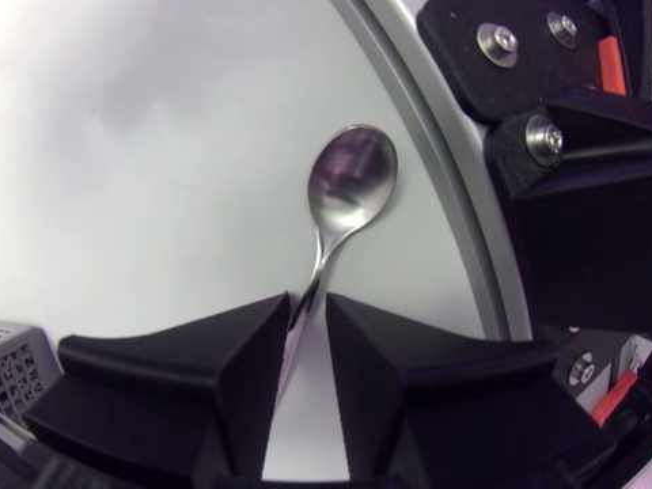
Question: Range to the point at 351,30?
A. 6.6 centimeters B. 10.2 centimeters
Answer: B

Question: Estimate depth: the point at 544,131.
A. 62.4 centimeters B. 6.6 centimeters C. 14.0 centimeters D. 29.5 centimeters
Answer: B

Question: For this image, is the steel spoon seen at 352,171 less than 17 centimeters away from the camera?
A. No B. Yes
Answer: B

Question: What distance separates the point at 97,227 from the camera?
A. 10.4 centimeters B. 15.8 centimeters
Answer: A

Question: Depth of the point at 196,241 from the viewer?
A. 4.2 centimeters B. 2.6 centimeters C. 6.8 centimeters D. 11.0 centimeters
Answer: D

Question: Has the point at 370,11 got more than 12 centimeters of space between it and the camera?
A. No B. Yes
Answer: A

